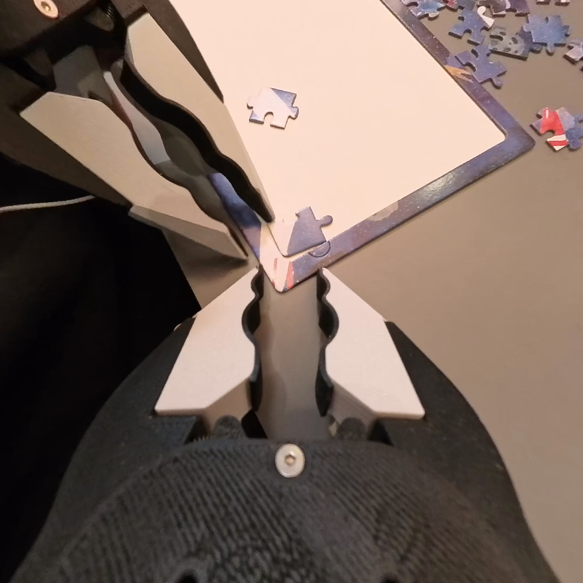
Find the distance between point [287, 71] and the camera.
191 millimetres

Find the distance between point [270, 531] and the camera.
41 millimetres

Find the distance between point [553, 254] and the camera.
160 millimetres

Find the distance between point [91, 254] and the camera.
144 millimetres

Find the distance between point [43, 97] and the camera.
86 millimetres

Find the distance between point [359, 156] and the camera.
175 millimetres

